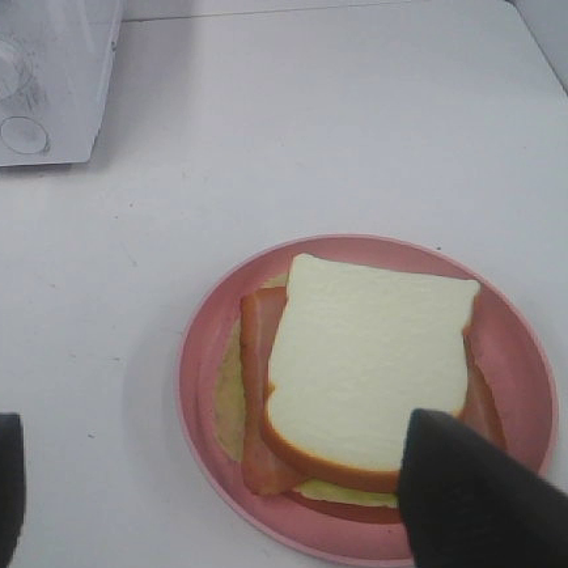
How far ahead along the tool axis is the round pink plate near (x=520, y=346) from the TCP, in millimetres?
~241 mm.

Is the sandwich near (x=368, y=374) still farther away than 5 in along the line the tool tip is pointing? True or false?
True.

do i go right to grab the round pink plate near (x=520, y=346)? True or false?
True.

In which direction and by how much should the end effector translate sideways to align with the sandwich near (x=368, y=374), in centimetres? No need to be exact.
9 cm right.

